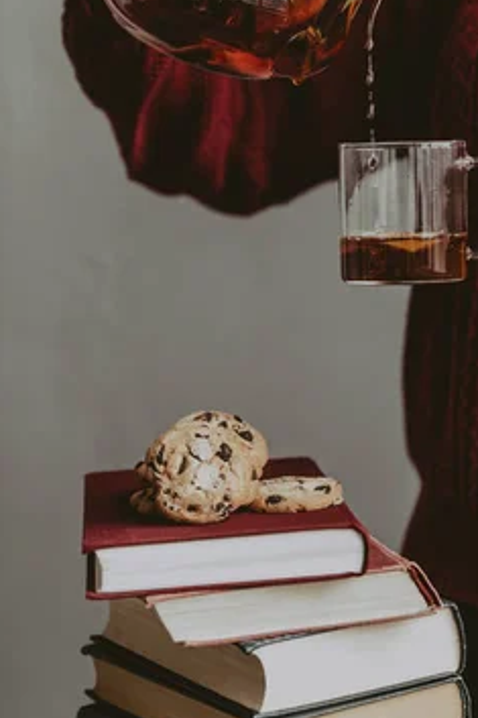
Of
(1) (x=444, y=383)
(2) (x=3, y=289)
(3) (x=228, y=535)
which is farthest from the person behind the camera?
(2) (x=3, y=289)

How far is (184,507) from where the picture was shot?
944mm

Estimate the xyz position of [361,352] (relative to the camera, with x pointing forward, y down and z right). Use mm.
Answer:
(1600, -7, 134)

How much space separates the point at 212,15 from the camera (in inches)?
39.1

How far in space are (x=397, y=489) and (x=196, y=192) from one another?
0.44m

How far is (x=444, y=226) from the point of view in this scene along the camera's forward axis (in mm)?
996

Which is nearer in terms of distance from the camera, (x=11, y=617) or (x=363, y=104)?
(x=363, y=104)

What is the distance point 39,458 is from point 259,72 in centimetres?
68

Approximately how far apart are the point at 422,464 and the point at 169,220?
47 centimetres

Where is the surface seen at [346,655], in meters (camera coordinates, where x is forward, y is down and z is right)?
(0.94, 0.19, 0.07)

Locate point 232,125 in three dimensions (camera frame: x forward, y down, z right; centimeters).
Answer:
(136, -22, -1)

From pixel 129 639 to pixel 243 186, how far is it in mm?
533

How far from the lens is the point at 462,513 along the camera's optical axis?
1.20 metres

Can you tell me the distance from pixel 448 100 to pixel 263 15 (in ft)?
0.90

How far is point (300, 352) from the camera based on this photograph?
62.9 inches

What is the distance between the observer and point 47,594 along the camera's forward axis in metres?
1.63

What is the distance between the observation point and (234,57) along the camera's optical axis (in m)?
1.03

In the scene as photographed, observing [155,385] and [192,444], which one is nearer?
[192,444]

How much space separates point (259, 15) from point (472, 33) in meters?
0.27

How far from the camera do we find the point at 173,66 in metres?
1.31

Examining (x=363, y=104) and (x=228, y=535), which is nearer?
(x=228, y=535)

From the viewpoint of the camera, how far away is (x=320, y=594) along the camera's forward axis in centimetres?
93

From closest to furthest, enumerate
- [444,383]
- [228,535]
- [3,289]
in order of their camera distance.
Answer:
1. [228,535]
2. [444,383]
3. [3,289]
